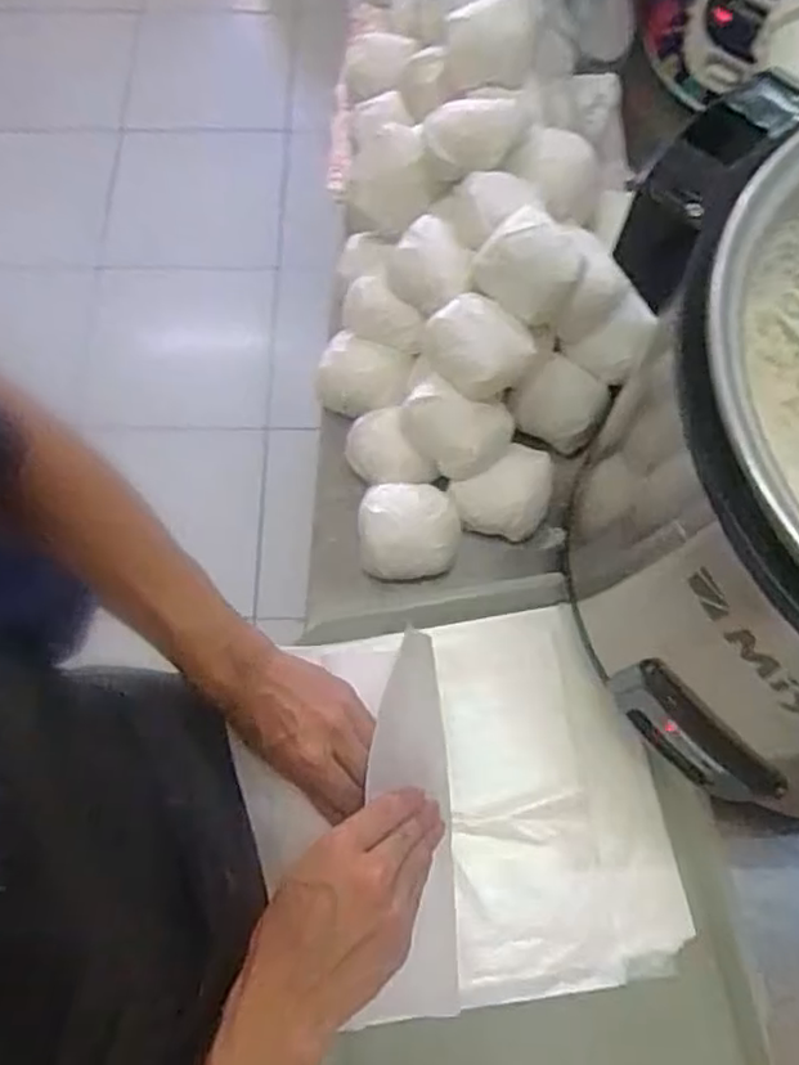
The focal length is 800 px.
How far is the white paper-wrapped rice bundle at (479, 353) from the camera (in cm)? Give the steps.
Edges: (437, 311), (518, 382)
Physical size ≈ 8.3 cm
Apparent size = √((518 − 437)² + (382 − 311)²) = 108 px
Depth = focal length × physical size / apparent size = 800 × 8.3 / 108 = 61.5 cm
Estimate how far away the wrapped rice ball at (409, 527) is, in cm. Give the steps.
Edges: (358, 532), (461, 532)
Physical size ≈ 8.3 cm
Apparent size = 461 − 358 = 103 px
Depth = focal length × physical size / apparent size = 800 × 8.3 / 103 = 64.5 cm
